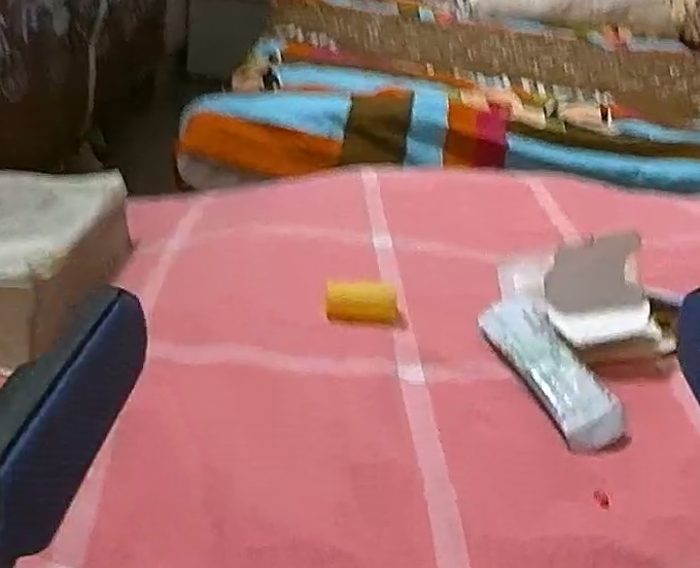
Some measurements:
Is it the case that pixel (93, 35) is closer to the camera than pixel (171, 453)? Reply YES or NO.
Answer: NO.
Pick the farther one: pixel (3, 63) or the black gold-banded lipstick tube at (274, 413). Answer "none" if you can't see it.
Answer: none
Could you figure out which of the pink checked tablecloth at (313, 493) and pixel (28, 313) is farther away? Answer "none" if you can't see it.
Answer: pixel (28, 313)
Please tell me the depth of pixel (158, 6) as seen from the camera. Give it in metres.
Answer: 1.563
